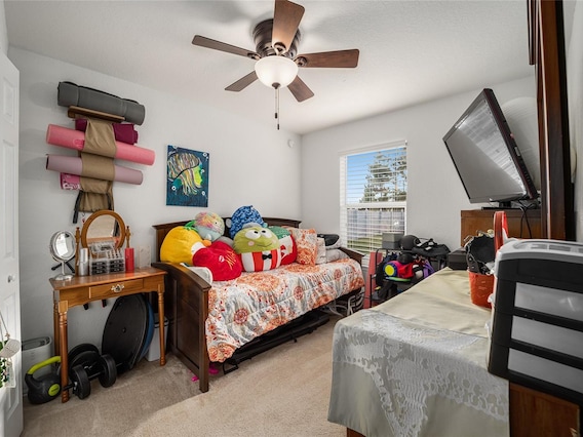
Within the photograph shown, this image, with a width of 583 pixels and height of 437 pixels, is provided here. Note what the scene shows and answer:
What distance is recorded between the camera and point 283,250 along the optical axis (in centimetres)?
312

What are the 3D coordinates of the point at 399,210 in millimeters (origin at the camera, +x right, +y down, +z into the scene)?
(1350, -97, 3454)

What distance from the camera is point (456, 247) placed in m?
3.00

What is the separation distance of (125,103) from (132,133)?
10.2 inches

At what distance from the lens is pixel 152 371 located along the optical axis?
7.20 ft

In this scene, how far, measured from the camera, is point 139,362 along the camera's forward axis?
7.64 ft

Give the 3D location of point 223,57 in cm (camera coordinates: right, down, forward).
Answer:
(-54, -127, 217)

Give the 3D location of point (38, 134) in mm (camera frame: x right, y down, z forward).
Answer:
(-1992, -658, 2140)

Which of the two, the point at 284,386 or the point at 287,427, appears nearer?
the point at 287,427

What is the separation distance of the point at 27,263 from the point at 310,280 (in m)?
2.32

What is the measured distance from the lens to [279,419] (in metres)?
1.68

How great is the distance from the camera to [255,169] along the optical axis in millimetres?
3688

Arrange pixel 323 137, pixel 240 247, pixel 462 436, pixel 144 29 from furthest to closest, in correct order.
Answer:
pixel 323 137
pixel 240 247
pixel 144 29
pixel 462 436

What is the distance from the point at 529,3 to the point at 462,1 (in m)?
0.70

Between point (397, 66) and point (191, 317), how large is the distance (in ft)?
8.68

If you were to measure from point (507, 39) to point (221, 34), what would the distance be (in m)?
2.02

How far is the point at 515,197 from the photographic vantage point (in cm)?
131

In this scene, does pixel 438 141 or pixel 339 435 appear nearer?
pixel 339 435

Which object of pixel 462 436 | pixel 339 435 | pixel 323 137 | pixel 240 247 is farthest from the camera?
pixel 323 137

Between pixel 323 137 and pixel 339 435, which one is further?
pixel 323 137

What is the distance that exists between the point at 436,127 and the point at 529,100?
77.3 inches

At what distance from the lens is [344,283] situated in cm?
309

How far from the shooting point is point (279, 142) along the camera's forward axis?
403cm
